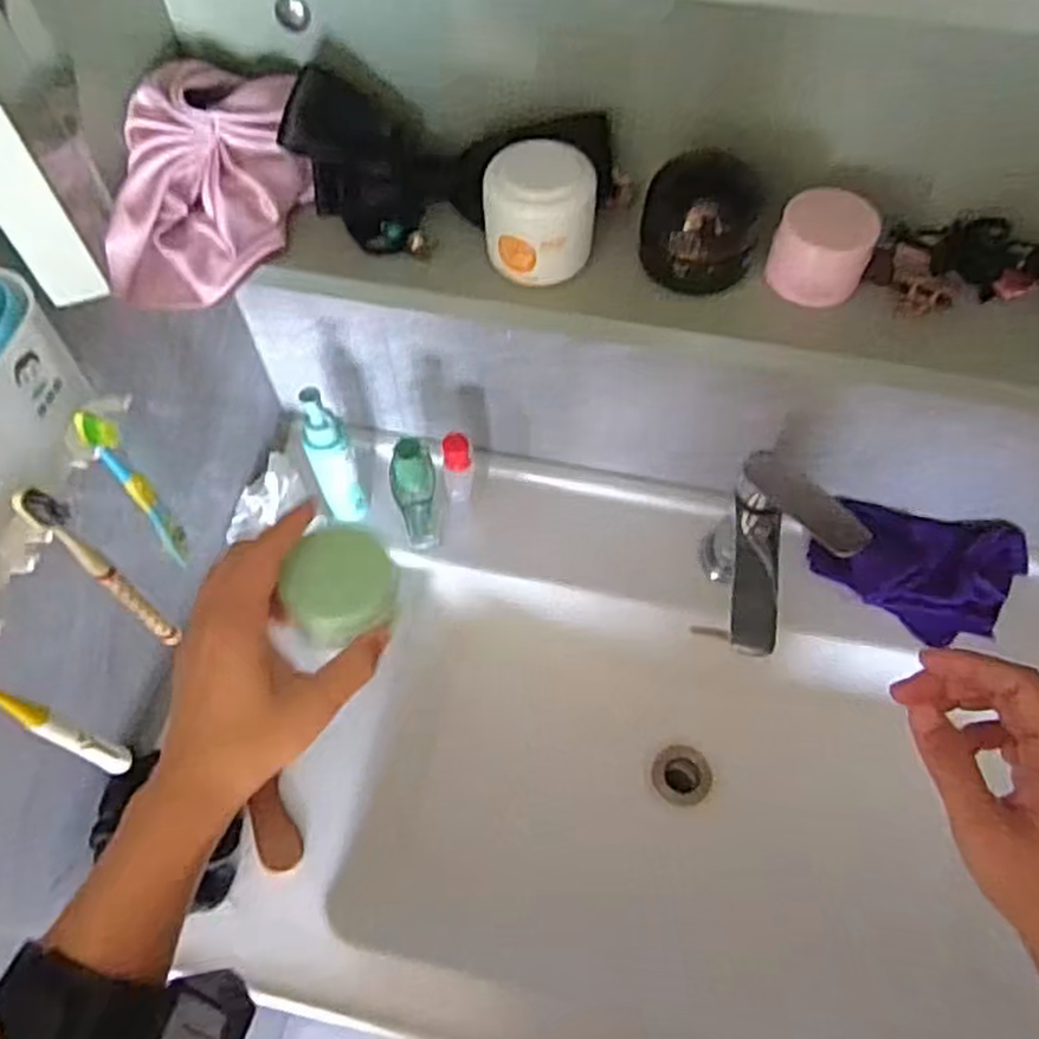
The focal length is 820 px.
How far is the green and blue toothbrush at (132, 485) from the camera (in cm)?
44.9
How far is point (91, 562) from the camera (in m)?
0.432
